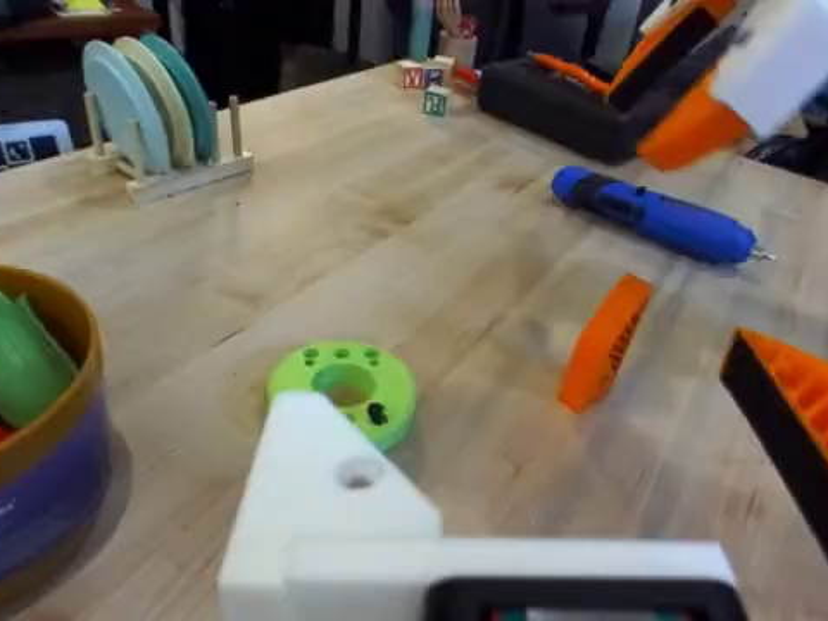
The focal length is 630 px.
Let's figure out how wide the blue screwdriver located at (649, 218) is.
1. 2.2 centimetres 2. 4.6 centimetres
2. 4.6 centimetres
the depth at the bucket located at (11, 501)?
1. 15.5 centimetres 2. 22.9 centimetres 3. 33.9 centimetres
2. 22.9 centimetres
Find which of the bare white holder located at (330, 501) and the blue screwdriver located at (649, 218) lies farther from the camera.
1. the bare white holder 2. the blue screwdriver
2. the blue screwdriver
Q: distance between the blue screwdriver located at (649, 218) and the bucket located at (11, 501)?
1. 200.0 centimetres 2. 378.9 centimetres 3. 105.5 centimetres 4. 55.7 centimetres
4. 55.7 centimetres
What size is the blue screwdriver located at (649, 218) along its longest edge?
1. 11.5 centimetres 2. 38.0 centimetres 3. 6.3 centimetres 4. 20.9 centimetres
4. 20.9 centimetres
